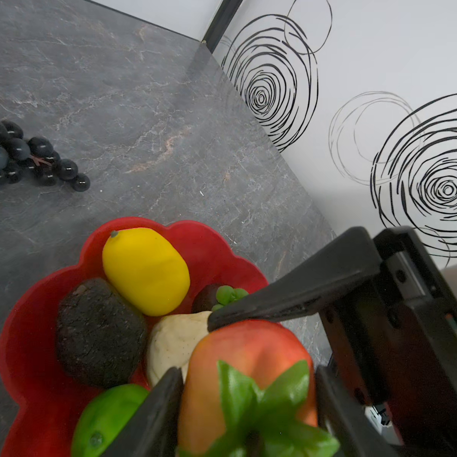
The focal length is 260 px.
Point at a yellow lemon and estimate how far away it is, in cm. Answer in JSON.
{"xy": [146, 270], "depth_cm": 20.8}
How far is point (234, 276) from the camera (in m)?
0.318
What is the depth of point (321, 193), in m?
0.710
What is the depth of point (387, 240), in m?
0.126
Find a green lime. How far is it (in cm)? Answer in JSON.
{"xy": [111, 410], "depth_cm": 16.3}
